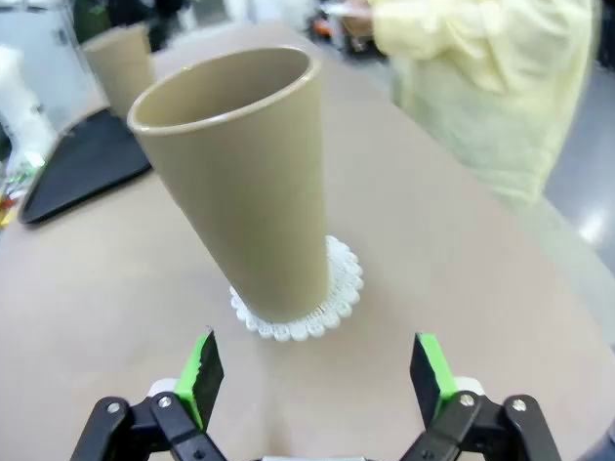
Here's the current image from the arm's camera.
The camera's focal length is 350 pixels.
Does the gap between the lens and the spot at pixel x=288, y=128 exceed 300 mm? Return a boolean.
false
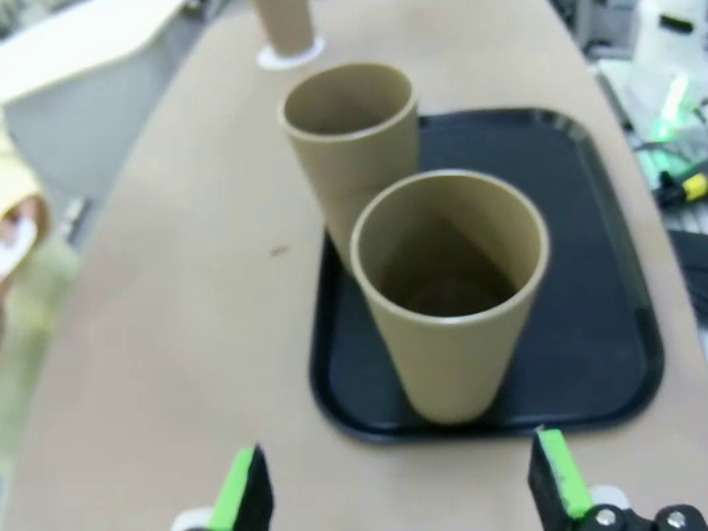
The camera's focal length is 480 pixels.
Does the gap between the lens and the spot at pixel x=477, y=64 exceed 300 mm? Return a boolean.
true
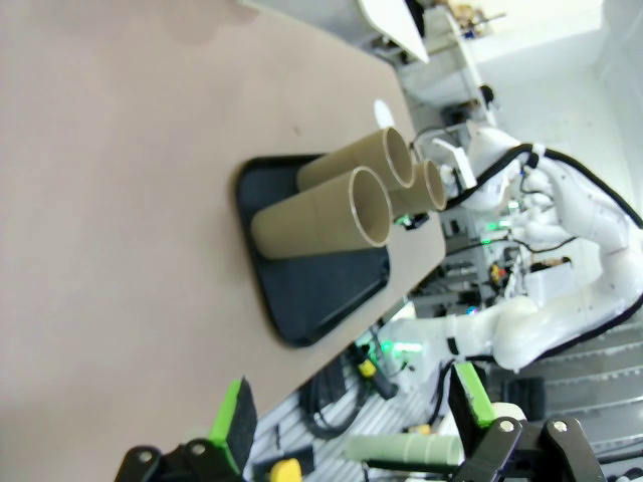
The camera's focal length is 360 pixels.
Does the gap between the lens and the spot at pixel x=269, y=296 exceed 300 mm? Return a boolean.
true
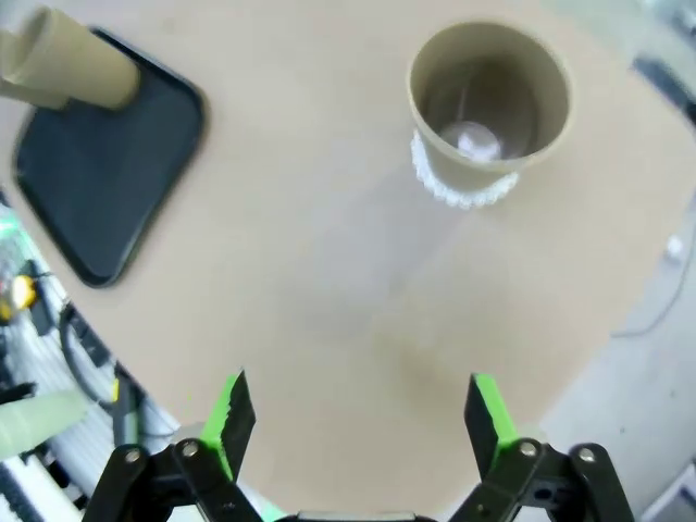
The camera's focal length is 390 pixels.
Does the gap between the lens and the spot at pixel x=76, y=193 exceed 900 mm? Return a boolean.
false
